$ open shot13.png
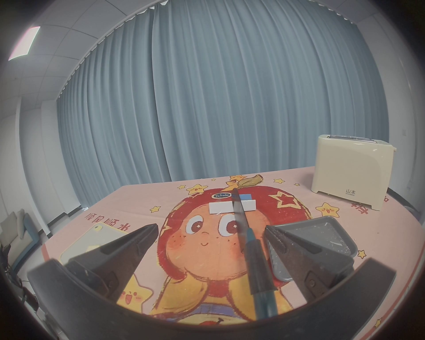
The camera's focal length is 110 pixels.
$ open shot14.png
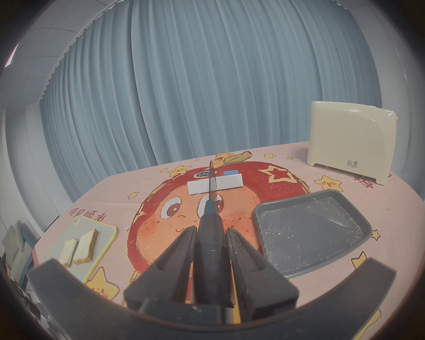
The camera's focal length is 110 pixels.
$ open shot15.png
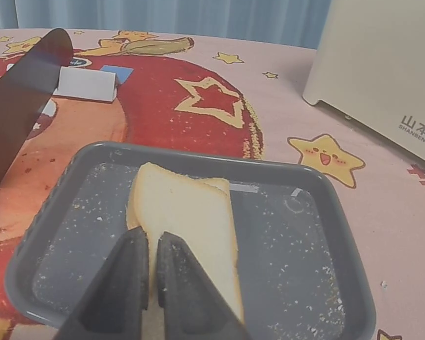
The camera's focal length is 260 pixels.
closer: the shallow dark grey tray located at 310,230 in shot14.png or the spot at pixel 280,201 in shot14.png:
shallow dark grey tray located at 310,230 in shot14.png
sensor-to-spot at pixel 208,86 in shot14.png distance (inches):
29.6
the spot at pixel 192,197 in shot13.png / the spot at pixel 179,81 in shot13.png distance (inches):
38.3
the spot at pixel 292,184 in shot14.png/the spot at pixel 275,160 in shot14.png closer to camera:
spot at pixel 292,184 in shot14.png
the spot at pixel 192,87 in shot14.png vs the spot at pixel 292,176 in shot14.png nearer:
spot at pixel 292,176 in shot14.png
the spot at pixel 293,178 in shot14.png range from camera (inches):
8.5
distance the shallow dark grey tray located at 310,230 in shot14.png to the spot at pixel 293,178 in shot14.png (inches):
5.3
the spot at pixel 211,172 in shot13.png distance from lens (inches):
41.2
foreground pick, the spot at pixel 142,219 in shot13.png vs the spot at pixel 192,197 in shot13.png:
spot at pixel 142,219 in shot13.png
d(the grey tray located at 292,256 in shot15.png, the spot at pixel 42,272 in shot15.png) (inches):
4.7
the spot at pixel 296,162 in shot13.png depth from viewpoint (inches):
36.1
